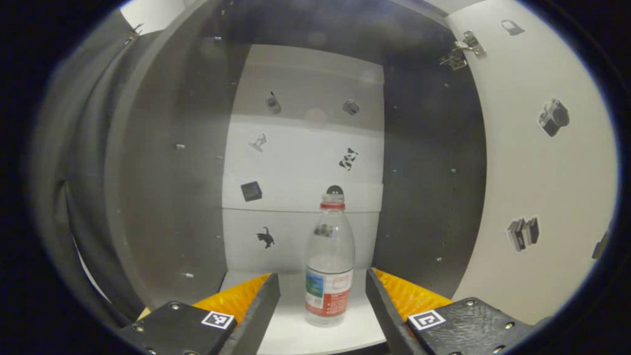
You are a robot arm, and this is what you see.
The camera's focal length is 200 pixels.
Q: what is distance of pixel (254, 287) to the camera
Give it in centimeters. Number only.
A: 11.6
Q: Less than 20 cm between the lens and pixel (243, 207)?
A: no
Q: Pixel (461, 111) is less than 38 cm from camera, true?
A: yes
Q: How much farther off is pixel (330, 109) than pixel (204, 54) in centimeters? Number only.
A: 29.6
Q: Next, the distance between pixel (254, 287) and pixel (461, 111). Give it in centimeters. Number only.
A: 36.8
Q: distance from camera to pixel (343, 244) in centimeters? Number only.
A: 23.4
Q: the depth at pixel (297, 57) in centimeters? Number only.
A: 44.4
